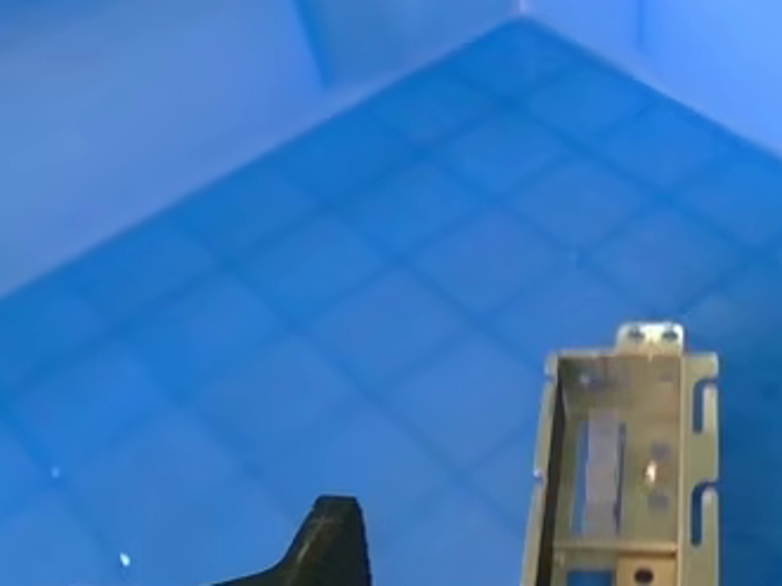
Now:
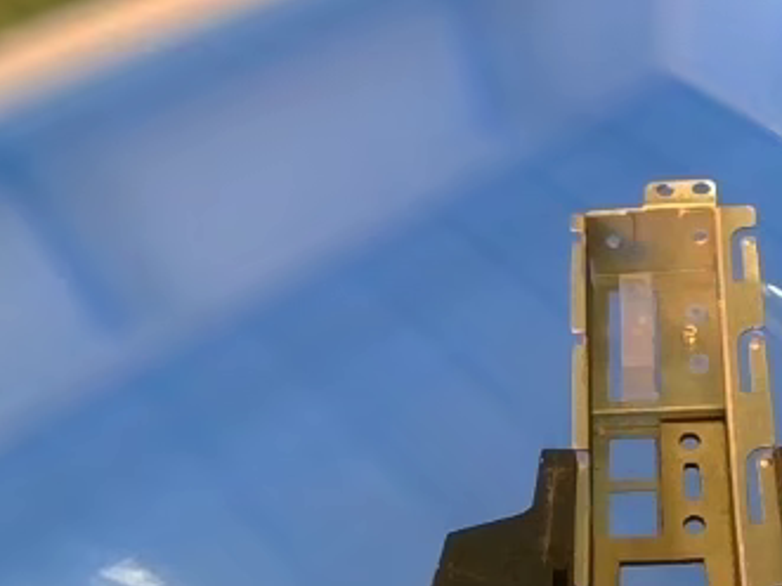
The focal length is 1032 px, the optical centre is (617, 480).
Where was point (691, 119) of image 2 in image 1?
[540, 61]
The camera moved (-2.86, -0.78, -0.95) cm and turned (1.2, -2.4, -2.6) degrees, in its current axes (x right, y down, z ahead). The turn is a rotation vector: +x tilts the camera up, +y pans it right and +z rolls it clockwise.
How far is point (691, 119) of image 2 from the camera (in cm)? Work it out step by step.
Match in image 1: (540, 61)
Lens distortion: small
Corrected for the turn = (540, 61) rotated by (-1.2, 2.4, 2.6) degrees = (602, 85)
Shift in x = 602 - 691 = -89 px
Pixels from centre = 602 - 617 = -15 px
Depth = (focal length * move right - pixels from centre * move ahead) / shift = (1032 * (-2.86) - (-15) * (-0.95)) / (-89) = (-2951.52 - 14.25) / (-89) = -2965.77 / (-89) = 33.3 cm
